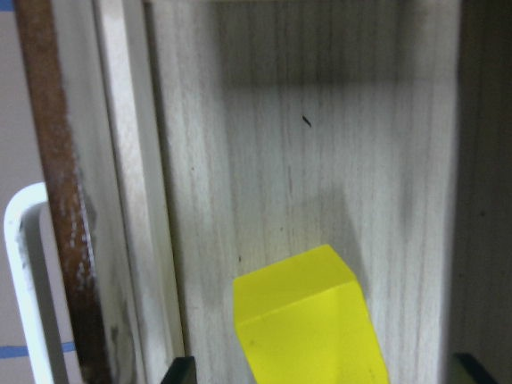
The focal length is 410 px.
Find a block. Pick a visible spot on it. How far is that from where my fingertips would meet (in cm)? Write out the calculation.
Where the fingertips would meet: pixel (319, 364), depth ≈ 16.0 cm
Block: pixel (308, 335), depth ≈ 15.5 cm
Forward = object depth − fingertip depth = 15.5 − 16.0 = -0.5 cm
Right of the fingertips ≈ -0.5 cm
Down from the fingertips ≈ -1.3 cm
Straight-line distance = √(forward² + right² + down²) = √((-0.5)² + (-0.5)² + (-1.3)²) = 1.5 cm
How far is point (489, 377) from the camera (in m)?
0.125
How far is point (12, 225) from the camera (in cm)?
14.8
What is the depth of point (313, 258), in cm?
18.7
